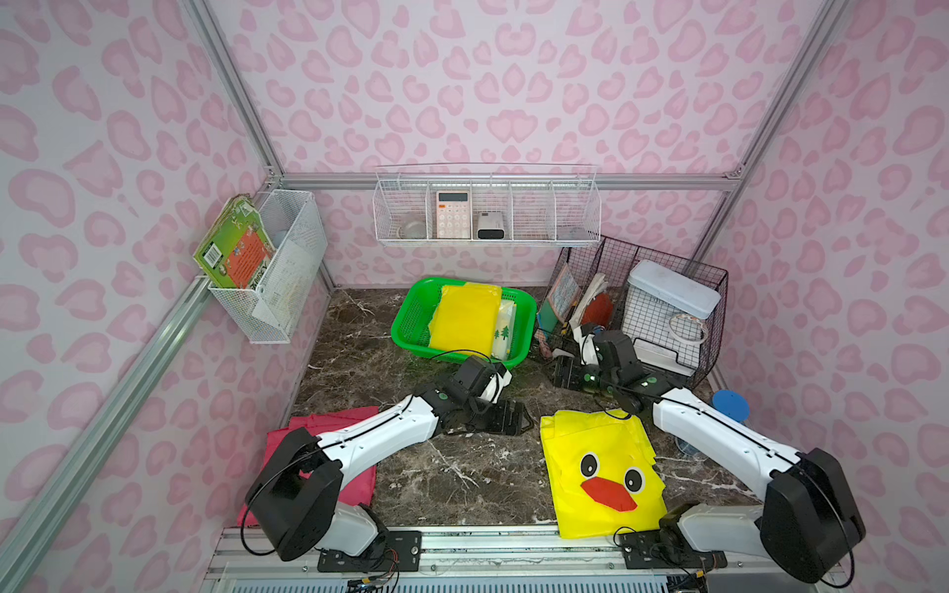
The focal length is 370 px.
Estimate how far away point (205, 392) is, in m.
0.746
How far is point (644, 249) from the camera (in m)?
0.982
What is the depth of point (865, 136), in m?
0.679
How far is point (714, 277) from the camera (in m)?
0.942
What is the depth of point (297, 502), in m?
0.424
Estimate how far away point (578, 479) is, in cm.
82.9
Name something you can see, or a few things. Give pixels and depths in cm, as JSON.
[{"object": "colourful picture book", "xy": [564, 294], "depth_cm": 110.5}, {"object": "green red book", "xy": [238, 249], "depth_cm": 73.8}, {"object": "white paper sheet", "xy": [281, 299], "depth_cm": 84.2}, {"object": "white wire shelf", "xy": [435, 203], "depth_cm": 94.8}, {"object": "pink white calculator", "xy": [453, 208], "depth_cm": 95.4}, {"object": "small grey white device", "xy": [490, 225], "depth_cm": 94.4}]
